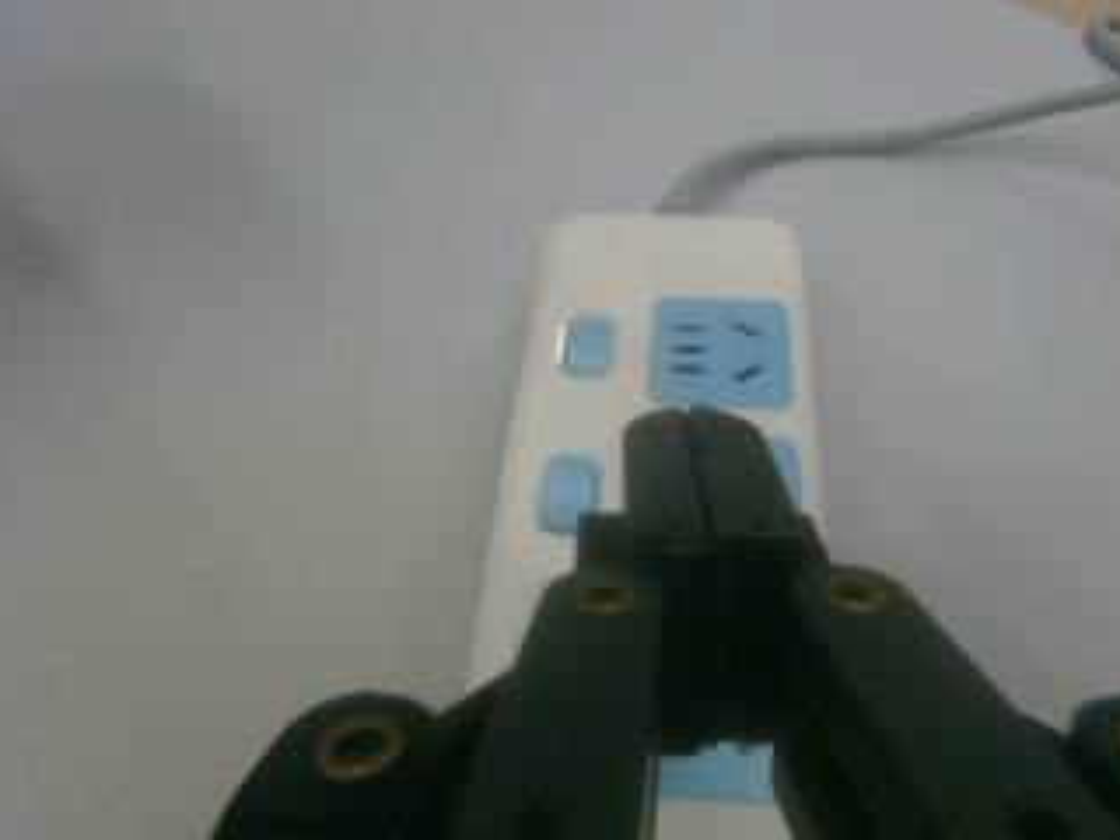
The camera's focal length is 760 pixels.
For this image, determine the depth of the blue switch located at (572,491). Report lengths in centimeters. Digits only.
16.6

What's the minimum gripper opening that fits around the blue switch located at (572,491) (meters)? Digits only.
0.012

